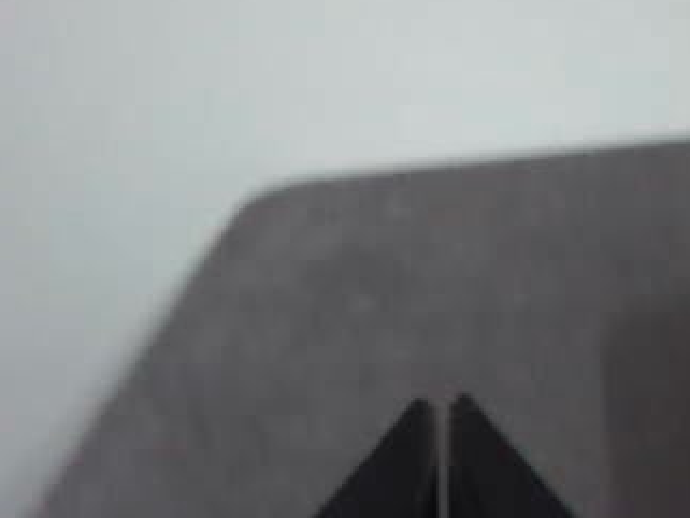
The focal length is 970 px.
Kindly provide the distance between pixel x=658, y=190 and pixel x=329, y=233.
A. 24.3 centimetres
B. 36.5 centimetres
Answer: A
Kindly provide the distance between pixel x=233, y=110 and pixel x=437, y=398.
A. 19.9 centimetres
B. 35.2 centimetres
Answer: B
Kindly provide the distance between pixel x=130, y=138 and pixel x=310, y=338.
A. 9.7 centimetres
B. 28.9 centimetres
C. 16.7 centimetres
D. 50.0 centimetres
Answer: B
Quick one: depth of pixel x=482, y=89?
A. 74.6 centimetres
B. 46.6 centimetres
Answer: A
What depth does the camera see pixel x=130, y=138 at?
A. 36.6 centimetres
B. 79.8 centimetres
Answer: B
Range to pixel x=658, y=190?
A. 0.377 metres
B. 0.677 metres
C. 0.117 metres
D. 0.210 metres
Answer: B
